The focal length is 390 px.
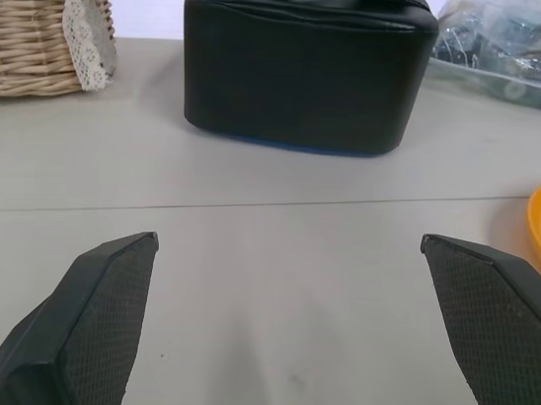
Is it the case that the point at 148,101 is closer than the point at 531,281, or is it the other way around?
the point at 531,281

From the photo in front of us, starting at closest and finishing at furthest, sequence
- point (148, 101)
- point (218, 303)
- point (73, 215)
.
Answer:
point (218, 303)
point (73, 215)
point (148, 101)

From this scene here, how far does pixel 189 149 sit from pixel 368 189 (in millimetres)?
146

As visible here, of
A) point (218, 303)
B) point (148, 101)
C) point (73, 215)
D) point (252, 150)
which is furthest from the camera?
point (148, 101)

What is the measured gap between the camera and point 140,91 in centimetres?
40.0

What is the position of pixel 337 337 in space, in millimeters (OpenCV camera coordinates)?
(30, 62, 177)

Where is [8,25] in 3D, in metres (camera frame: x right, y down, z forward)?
(-0.218, -0.148, 0.317)

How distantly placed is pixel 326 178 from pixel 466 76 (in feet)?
0.940

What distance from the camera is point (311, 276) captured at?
8.26 inches

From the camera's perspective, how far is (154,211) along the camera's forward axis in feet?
0.807

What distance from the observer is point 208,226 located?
9.39 inches

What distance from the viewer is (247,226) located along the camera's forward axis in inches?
9.53

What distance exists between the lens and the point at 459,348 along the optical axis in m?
0.085

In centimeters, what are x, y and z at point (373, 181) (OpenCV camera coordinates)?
(7.9, -1.6, 30.2)

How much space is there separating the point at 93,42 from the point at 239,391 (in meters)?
0.331

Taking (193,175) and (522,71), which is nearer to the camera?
(193,175)

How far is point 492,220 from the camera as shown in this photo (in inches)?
10.60

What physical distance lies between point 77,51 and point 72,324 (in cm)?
35.4

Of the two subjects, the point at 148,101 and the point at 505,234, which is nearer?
the point at 505,234

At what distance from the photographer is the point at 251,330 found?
178 mm

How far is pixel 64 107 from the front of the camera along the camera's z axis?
354 mm

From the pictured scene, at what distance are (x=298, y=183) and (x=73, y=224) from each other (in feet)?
0.507
